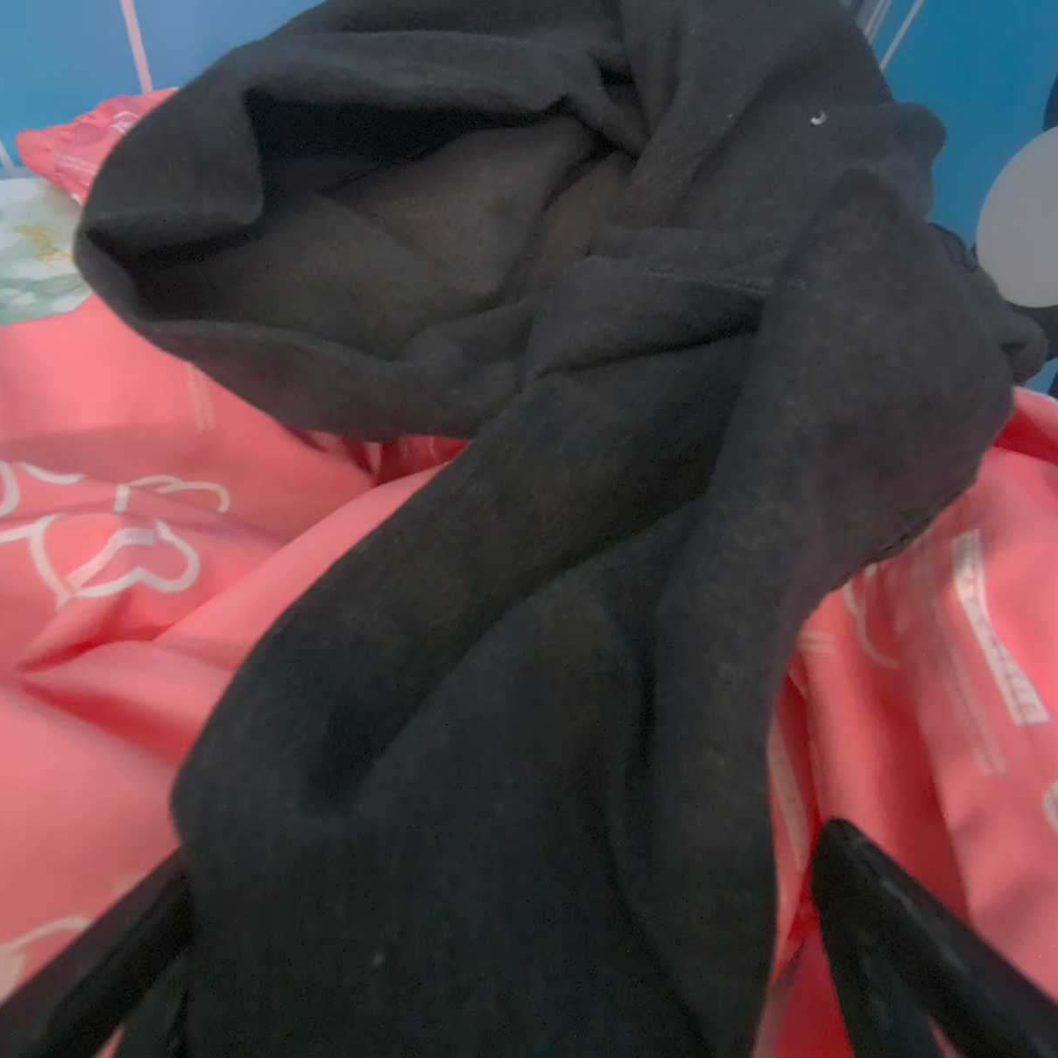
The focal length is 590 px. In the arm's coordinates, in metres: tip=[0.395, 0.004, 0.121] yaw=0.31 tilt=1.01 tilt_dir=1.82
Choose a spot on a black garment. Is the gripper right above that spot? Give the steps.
Black garment: pixel (550, 229)
Spot straight below the gripper: (515, 849)
Offset right in the picture ≈ 0.014 m
Offset up in the picture ≈ 0.171 m
Picture right, in the arm's axes = (cos(yaw), sin(yaw)) = (cos(0.31), sin(0.31)) = (0.952, 0.305)
Picture up, in the arm's axes = (-sin(yaw), cos(yaw)) = (-0.305, 0.952)
Move = offset right × picture right + offset up × picture up = 0.014 × (0.952, 0.305) + 0.171 × (-0.305, 0.952) = (-0.039, 0.167) m
New position = tip + move = (0.395, 0.004) + (-0.039, 0.167) = (0.356, 0.171) m
Length of the move = √((-0.039)² + 0.167²) = 0.171 m
Lined up (within 0.02 m)? 0.171 ≥ 0.02, so no
